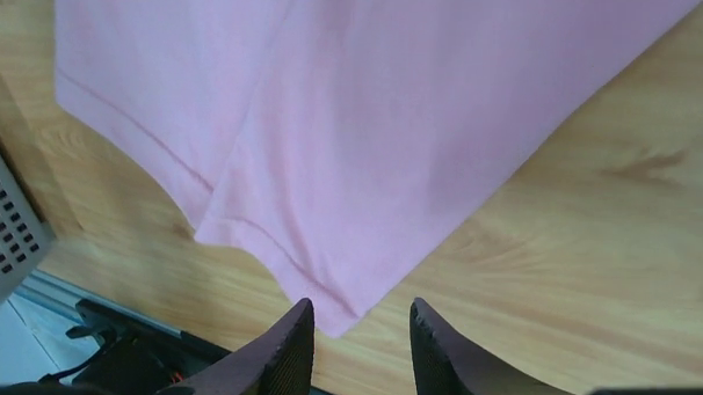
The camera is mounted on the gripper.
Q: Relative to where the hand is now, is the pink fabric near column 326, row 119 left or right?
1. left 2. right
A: 1.
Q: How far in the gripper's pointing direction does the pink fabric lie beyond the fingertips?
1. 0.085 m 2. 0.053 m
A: 1.
